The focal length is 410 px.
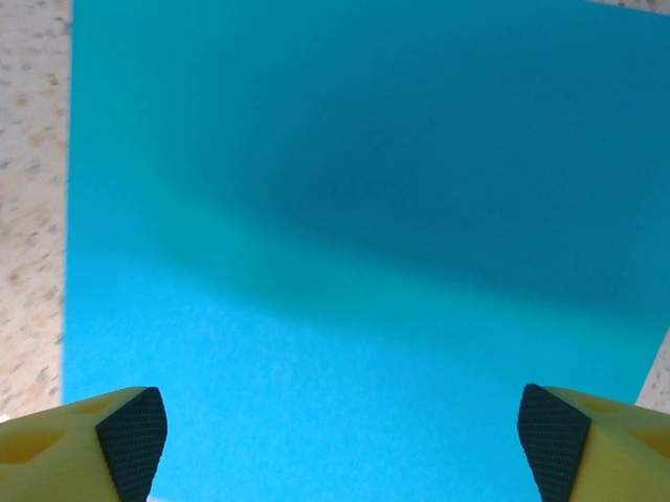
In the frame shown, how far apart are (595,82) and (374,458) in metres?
0.134

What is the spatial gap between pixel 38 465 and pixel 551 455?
8.8 cm

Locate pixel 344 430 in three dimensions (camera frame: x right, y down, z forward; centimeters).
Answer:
(0.3, 6.0, 14.1)

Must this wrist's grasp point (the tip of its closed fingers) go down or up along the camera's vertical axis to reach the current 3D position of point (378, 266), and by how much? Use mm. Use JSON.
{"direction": "up", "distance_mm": 31}

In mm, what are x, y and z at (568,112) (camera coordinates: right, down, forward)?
(63, -39, 110)

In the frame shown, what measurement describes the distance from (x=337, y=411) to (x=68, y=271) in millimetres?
101

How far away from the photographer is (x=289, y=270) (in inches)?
5.05

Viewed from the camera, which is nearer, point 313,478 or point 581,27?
point 581,27

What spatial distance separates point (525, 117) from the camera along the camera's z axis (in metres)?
0.112

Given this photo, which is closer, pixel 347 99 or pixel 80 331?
pixel 347 99

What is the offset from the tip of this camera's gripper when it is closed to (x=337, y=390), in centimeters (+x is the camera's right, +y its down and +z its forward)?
(-0.1, 1.1, 4.4)

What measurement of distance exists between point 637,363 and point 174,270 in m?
0.148

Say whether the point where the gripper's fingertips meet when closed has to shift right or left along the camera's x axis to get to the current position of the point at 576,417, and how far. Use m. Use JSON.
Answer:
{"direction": "right", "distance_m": 0.041}

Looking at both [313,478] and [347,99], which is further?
[313,478]

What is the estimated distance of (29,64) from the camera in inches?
4.70

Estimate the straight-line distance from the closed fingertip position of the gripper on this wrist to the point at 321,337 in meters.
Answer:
0.041

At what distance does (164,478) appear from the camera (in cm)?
15.2

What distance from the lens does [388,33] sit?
109mm

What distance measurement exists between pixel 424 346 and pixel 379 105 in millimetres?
75

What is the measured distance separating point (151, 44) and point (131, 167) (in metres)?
0.036

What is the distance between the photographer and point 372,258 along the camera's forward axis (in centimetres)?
12.5

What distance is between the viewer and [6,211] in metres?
0.131

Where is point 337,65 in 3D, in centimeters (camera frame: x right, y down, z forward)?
(0.0, -5.2, 11.2)

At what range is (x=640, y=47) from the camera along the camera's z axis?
105mm

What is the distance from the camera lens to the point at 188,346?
138mm
